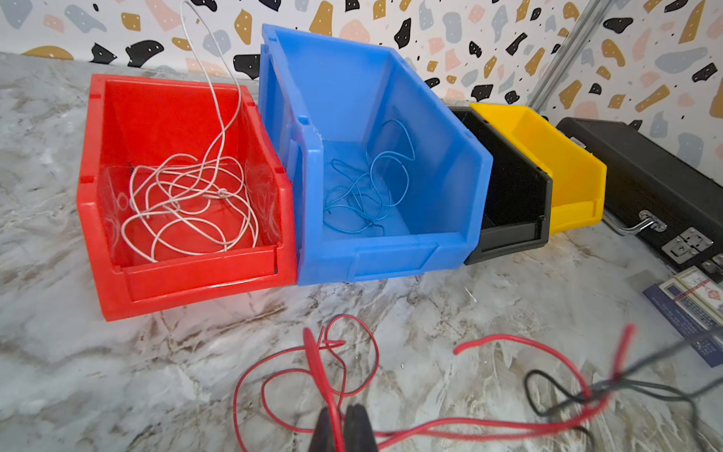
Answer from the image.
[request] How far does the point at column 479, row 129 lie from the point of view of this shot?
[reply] 15.7 in
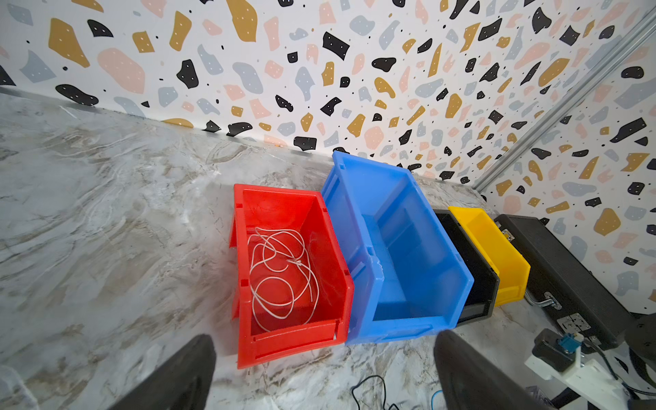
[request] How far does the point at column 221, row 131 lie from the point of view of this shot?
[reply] 18.1 in
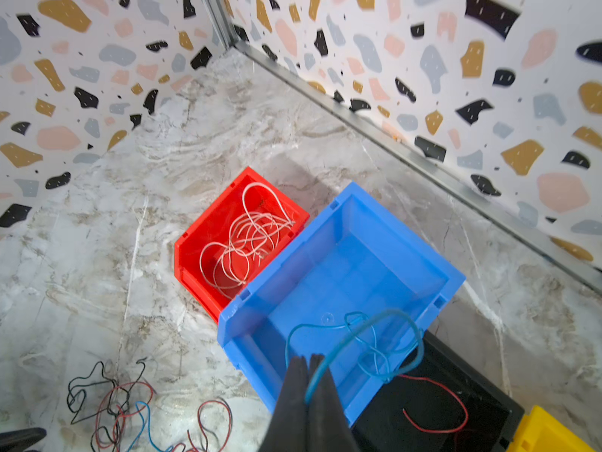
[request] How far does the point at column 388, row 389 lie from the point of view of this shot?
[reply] 12.4 in
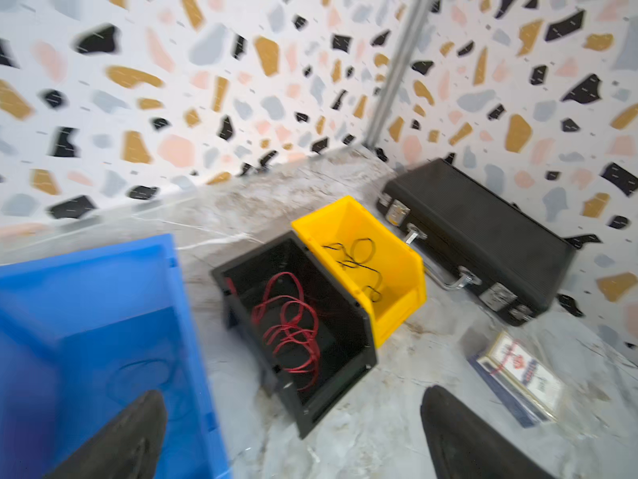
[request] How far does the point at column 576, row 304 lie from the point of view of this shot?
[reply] 21.4 in
